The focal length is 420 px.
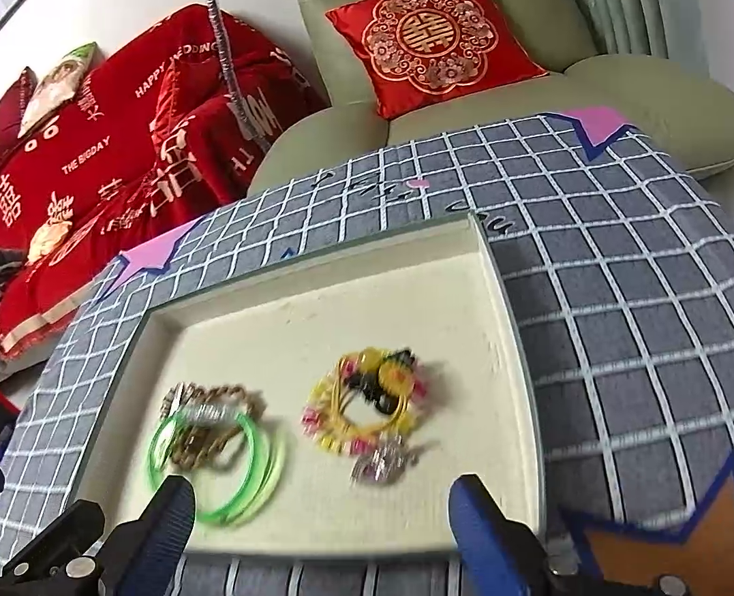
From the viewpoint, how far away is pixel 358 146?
29.51 inches

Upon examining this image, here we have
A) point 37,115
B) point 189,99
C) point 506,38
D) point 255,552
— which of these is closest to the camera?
point 255,552

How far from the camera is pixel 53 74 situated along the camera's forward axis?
4.124ft

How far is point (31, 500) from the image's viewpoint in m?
0.269

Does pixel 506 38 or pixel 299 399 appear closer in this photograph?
pixel 299 399

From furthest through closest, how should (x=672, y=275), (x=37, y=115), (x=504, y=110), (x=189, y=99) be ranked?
(x=37, y=115) → (x=189, y=99) → (x=504, y=110) → (x=672, y=275)

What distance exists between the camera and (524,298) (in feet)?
0.828

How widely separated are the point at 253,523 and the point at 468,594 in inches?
4.76

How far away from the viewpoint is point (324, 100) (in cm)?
149.4

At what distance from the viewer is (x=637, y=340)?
0.204 meters

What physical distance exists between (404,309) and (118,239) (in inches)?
41.01

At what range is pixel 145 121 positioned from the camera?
1.343 metres

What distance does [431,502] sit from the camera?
179mm

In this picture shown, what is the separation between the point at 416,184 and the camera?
0.393 metres

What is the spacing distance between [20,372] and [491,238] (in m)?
2.087

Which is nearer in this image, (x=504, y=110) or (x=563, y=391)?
(x=563, y=391)

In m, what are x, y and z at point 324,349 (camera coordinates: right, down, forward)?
(-0.028, 0.034, 0.274)

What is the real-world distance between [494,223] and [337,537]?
0.821ft

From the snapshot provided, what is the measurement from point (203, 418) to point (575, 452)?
214 millimetres

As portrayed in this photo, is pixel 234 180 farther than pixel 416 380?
Yes

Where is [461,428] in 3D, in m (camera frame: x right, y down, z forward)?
(0.049, 0.065, 0.202)

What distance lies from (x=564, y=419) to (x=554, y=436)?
0.011 m

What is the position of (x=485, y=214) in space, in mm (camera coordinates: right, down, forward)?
(96, -69, 328)
